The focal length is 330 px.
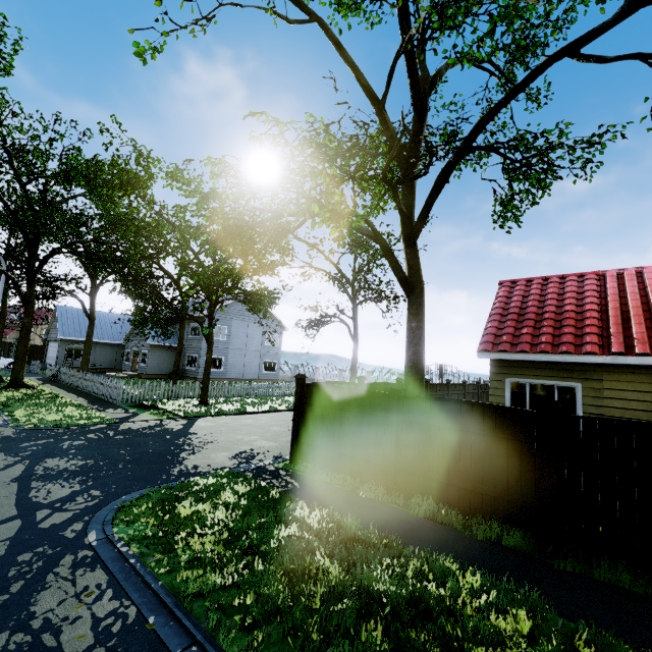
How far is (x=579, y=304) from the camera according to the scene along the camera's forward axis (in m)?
11.1

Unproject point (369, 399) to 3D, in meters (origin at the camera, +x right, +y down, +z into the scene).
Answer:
(1.00, 1.71, 7.54)

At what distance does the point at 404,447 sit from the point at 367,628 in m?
3.80

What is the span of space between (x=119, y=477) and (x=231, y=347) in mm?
26447

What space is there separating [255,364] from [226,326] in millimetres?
5328

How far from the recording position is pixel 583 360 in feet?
30.7

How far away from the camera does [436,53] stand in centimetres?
871

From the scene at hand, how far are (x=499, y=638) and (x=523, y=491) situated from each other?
9.26 feet

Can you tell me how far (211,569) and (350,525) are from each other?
7.30ft

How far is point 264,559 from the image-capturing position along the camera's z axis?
4.40m

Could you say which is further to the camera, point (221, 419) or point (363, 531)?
point (221, 419)

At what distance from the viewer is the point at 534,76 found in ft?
24.5

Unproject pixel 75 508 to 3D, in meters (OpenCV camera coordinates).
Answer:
(-4.18, 3.06, 5.45)

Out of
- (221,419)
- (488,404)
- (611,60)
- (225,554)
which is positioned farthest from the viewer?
(221,419)

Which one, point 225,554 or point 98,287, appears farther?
point 98,287

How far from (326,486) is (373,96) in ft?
38.3

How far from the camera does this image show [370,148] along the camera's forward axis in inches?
573

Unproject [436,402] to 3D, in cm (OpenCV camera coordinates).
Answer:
(222, 154, 655)

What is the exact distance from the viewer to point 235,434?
38.2 feet

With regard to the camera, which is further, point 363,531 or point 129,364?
point 129,364

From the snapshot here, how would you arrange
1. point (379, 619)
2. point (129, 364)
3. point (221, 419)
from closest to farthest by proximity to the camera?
point (379, 619), point (221, 419), point (129, 364)

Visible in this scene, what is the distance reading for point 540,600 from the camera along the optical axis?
3.72 metres

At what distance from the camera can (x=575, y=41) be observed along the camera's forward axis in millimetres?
6875
